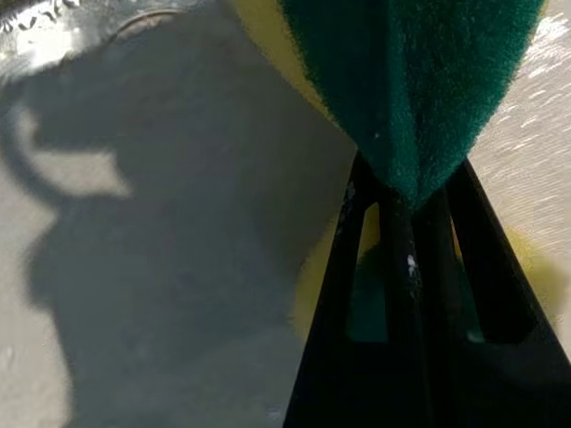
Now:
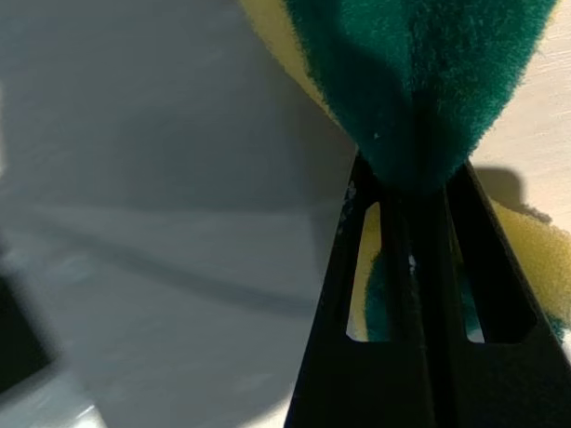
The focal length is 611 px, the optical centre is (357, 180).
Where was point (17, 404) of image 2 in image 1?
out of view
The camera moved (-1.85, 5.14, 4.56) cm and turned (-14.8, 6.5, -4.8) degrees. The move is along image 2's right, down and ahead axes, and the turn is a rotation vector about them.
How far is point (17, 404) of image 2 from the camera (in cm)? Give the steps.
In image 1: out of view, so can't triangulate
Depth by eye ≈ 25.6 cm
